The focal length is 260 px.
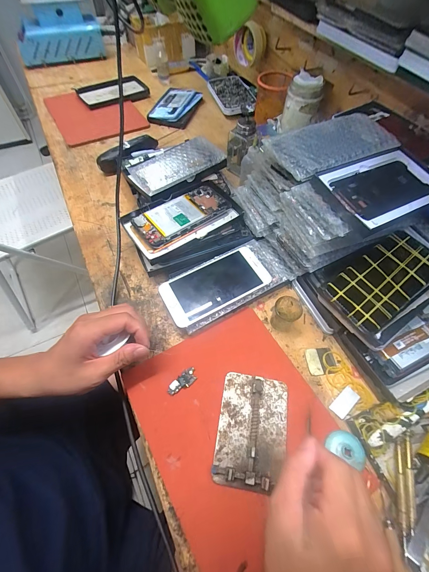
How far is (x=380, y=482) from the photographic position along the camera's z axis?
0.29 metres

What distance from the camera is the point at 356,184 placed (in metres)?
0.32

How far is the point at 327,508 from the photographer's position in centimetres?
19.0

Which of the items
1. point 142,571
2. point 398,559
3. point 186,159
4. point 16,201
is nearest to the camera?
point 398,559

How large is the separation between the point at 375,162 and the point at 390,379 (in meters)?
0.28

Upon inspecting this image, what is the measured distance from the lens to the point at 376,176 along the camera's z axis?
0.34 m

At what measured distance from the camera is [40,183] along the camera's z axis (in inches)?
35.53

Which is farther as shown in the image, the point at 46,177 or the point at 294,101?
the point at 46,177

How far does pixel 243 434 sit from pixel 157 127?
2.246 feet

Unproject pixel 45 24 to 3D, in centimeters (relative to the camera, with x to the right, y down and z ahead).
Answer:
(-41.0, -63.3, 62.5)

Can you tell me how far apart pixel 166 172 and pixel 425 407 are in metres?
0.52

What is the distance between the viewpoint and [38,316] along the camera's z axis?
1.12 m

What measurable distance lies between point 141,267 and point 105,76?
706 mm

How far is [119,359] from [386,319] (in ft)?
1.04

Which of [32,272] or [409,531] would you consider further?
[32,272]

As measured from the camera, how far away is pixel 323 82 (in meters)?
0.49

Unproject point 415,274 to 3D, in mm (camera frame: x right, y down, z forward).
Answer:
(259, -14, 331)

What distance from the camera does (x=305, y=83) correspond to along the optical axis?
49.3cm

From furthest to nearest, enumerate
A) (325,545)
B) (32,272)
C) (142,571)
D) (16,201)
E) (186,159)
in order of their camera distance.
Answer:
(32,272) > (16,201) > (186,159) > (142,571) > (325,545)

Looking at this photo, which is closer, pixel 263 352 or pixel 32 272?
pixel 263 352

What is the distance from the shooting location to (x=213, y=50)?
28.81 inches

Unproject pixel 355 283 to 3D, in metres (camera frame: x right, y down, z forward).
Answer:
(0.179, -0.003, 0.326)

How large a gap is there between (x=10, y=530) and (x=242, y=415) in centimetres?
25.2
